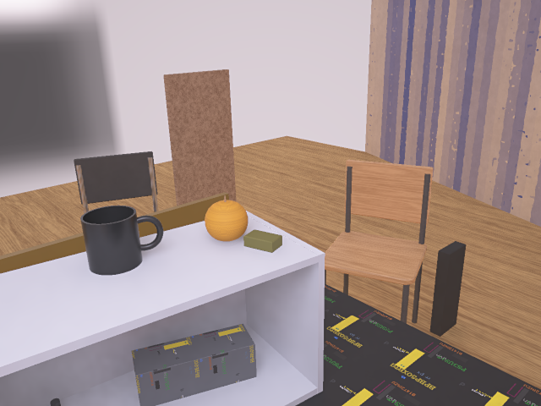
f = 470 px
### Which is the closer of the two, the mug @ 116,238 or the point at 114,346?
the mug @ 116,238

### Can you tell if the point at 309,361 is closer to the camera than the point at 69,276? (Y/N)
N

### Please give distance of the point at 480,343 from the mug @ 116,238. Spell it out.
two hundred sixteen centimetres

### Give me the depth of the block @ 263,240. Spell it out.
seventy-five centimetres

### how far between the block @ 263,240 and the box @ 193,364
Spell it out.
twenty-five centimetres

### The box @ 193,364 is how far from the camera? Spell it out.
seventy-nine centimetres

